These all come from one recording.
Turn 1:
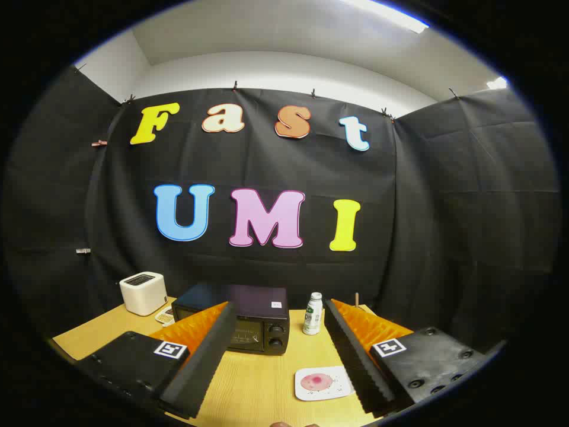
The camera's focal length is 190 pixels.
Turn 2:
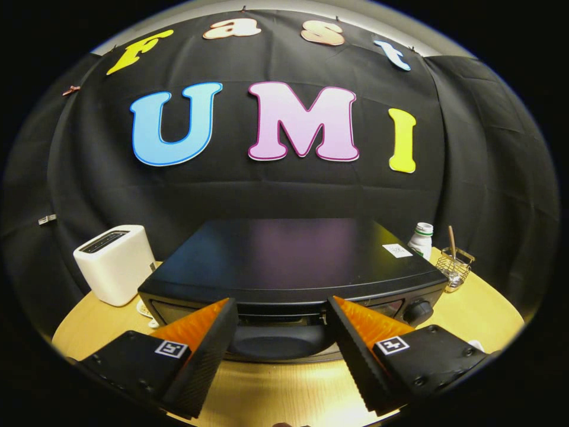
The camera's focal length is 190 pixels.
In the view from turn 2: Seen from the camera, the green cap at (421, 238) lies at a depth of 316 mm.
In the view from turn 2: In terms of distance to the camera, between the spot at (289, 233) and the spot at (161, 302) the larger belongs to the spot at (289, 233).
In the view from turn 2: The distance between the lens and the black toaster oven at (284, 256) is 206 mm.
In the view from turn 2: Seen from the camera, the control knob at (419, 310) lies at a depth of 137 mm.
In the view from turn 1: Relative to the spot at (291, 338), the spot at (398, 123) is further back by 579 mm.
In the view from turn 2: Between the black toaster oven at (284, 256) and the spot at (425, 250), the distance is 304 mm.
